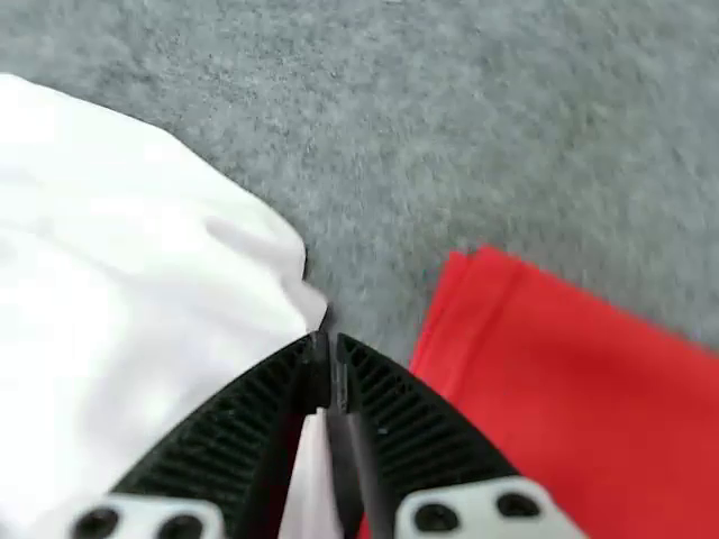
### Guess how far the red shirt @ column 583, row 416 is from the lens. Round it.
20 centimeters.

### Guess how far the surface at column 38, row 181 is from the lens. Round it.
22 centimeters.

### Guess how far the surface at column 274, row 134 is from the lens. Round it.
23 centimeters.

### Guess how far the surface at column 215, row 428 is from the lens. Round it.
9 centimeters.

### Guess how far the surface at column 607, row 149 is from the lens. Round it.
23 centimeters.

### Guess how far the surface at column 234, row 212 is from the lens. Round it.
22 centimeters.

